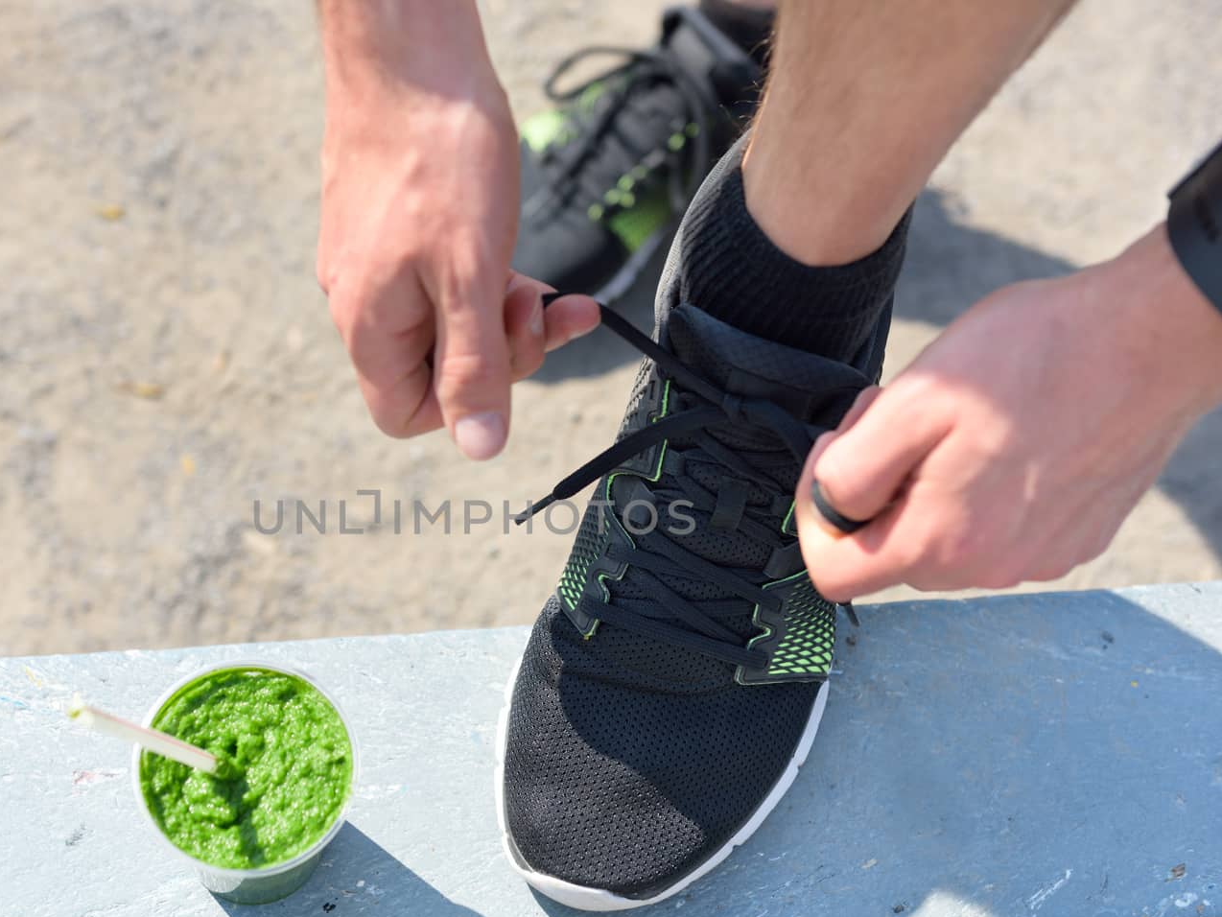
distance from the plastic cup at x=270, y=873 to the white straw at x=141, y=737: 6.8 cm
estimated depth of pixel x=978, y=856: 52.6 cm
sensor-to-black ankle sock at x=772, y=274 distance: 46.4 cm
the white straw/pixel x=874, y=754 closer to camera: The white straw
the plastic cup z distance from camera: 46.2 cm
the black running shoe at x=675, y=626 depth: 51.5 cm
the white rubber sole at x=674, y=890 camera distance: 50.3 cm
